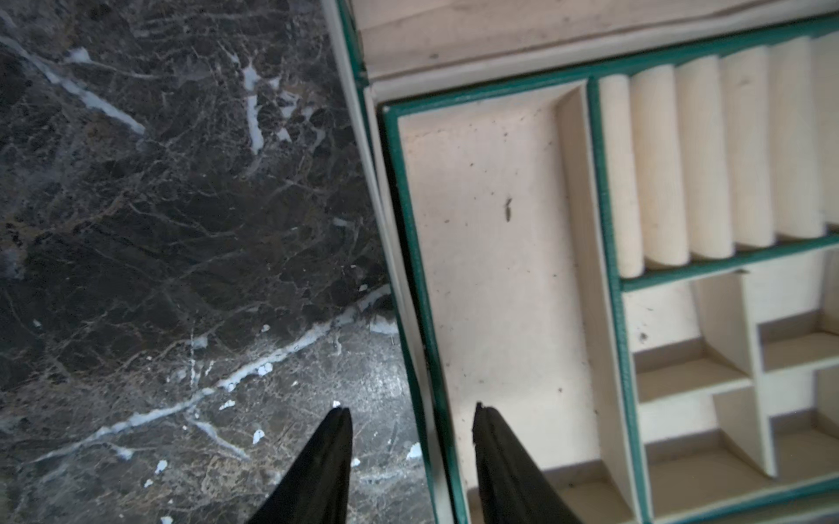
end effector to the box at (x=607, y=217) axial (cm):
3
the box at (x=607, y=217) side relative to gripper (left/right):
right
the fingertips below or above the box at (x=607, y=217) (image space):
below
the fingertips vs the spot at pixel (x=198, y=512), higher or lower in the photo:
higher
